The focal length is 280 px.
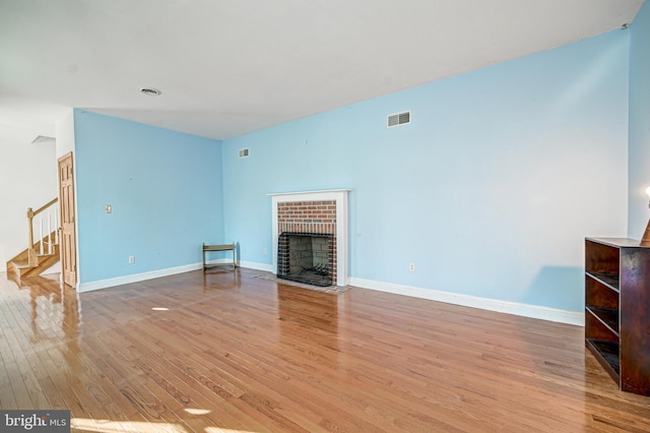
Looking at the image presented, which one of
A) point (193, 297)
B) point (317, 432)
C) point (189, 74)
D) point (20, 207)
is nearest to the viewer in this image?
point (317, 432)

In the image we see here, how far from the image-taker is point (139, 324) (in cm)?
290

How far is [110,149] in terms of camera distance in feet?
14.6

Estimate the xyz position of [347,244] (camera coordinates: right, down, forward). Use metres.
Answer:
(0.35, 0.43, 4.27)

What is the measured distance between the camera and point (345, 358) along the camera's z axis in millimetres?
2182

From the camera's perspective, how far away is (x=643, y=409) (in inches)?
62.2

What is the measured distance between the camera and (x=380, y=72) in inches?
127

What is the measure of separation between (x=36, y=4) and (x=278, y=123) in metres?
3.28

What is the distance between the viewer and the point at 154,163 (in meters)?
5.01

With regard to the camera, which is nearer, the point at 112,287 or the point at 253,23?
the point at 253,23

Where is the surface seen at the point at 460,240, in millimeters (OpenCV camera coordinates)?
(1602, 282, 3318)

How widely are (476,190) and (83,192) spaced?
5446 mm

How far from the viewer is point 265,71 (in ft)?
10.3

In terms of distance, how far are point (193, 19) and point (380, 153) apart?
2.58m

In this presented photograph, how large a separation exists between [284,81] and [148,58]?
4.61ft

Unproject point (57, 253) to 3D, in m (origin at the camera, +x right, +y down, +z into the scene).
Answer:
(-5.39, 0.75, 5.66)

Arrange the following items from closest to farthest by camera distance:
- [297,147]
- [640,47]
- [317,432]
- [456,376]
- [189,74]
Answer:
[317,432]
[456,376]
[640,47]
[189,74]
[297,147]

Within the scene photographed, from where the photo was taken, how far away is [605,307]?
227 cm

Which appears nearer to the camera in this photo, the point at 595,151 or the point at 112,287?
the point at 595,151

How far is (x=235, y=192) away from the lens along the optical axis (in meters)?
5.95

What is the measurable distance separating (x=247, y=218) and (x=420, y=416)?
190 inches

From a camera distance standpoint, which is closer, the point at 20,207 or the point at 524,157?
the point at 524,157

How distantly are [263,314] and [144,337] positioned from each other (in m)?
1.12
